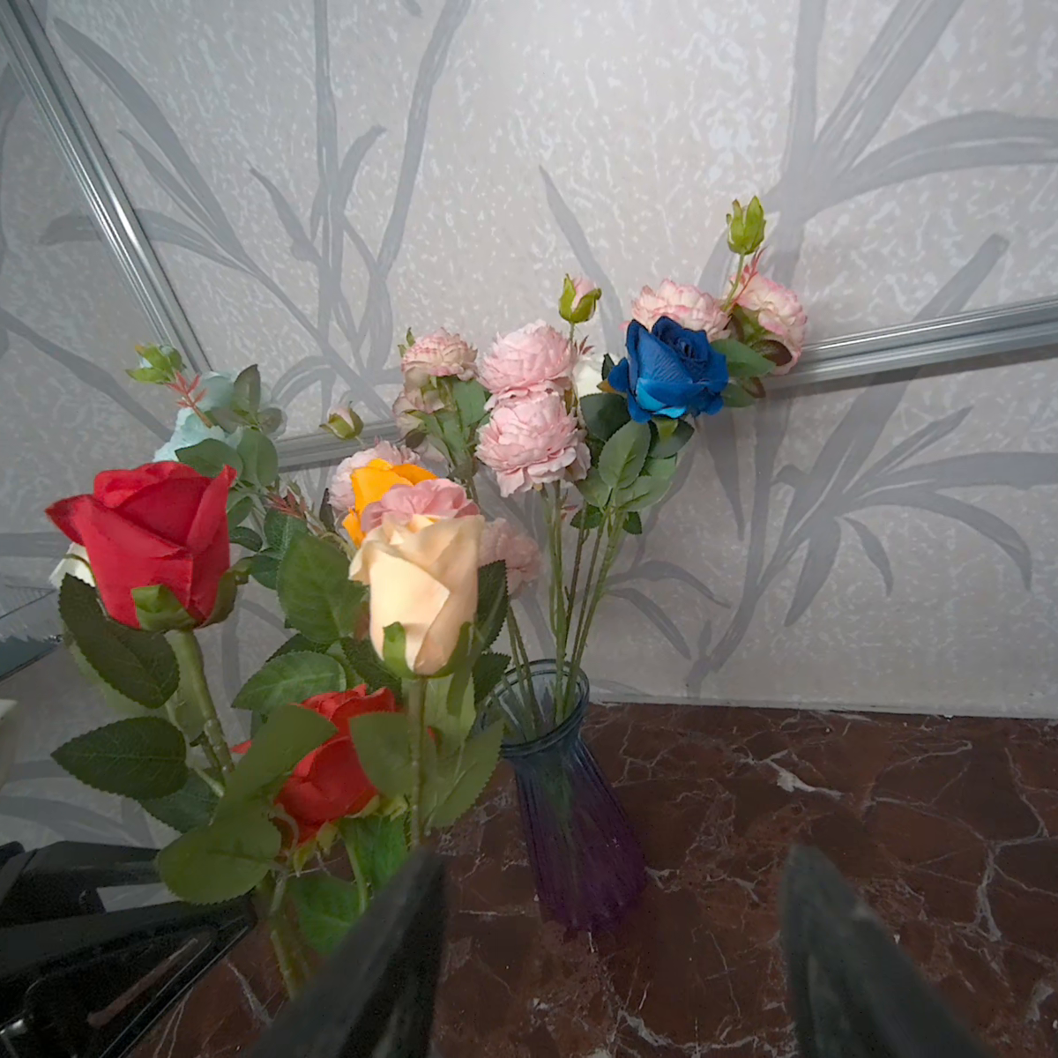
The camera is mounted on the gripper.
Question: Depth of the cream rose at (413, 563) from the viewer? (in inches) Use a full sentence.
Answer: Relative to the camera, the cream rose at (413, 563) sits at a depth of 10.0 in.

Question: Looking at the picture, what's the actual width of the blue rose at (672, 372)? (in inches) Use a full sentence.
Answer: The breadth of the blue rose at (672, 372) is about 2.9 in.

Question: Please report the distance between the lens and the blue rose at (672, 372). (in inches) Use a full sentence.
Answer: The blue rose at (672, 372) is at a depth of 14.0 in.

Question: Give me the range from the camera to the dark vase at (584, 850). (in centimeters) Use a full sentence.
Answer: Along the camera's viewing axis, the dark vase at (584, 850) is 51.2 cm out.

